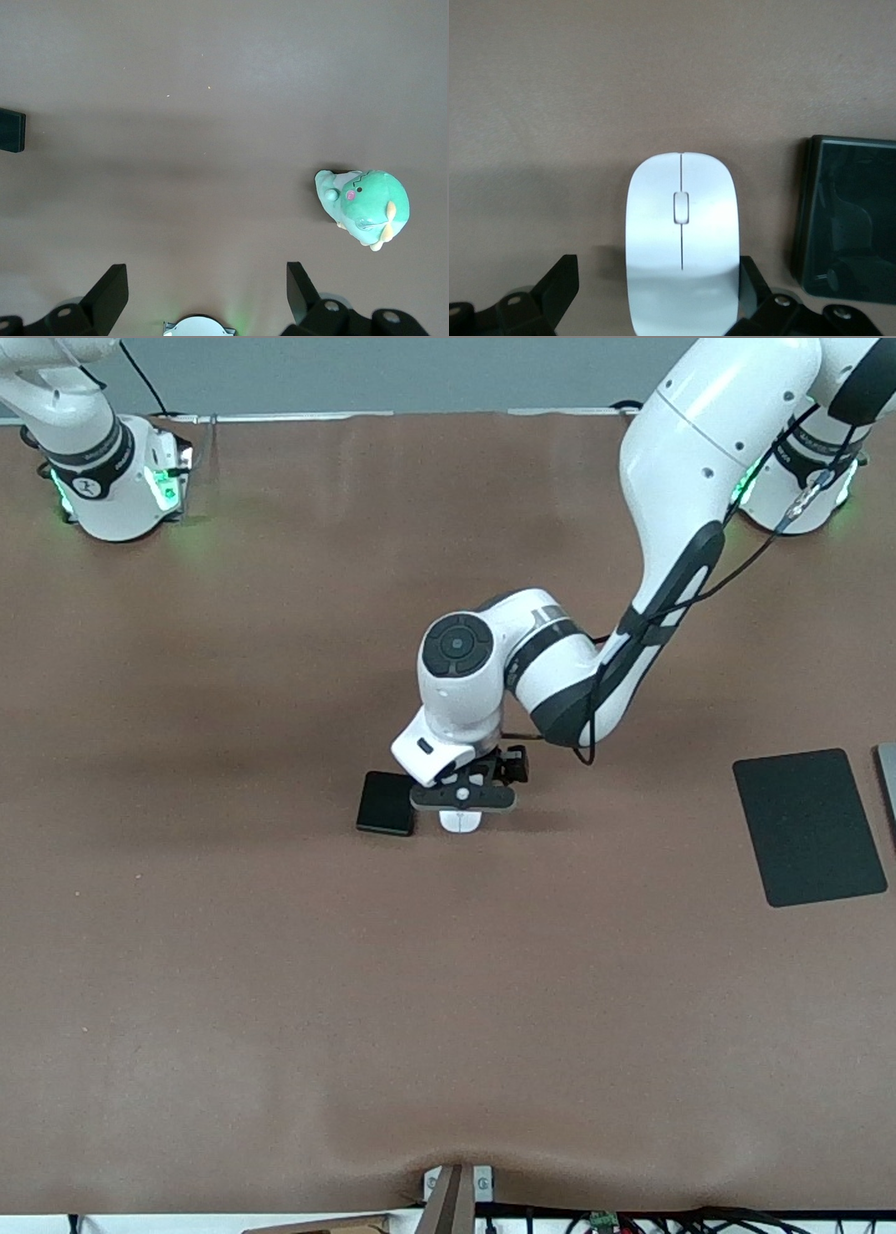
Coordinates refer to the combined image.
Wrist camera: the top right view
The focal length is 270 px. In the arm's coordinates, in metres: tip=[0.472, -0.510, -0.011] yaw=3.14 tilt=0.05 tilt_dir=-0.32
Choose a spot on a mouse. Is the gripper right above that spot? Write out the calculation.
Mouse: at (680, 239)
Spot straight below the gripper: (657, 273)
Error right in the picture ~ 0.015 m
Error up in the picture ~ 0.032 m
Picture right, in the arm's axes = (cos(yaw), sin(yaw)) = (cos(3.14), sin(3.14)) = (-1.000, 0.002)
Picture up, in the arm's axes = (-sin(yaw), cos(yaw)) = (-0.002, -1.000)
Move = error right * picture right + error up * picture up = 0.015 * (-1.000, 0.002) + 0.032 * (-0.002, -1.000) = (-0.015, -0.032) m
New position = tip + move = (0.472, -0.510) + (-0.015, -0.032) = (0.457, -0.542) m
Length of the move = sqrt((-0.015)**2 + (-0.032)**2) = 0.035 m
Lined up (within 0.02 m)? 0.035 >= 0.02, so no
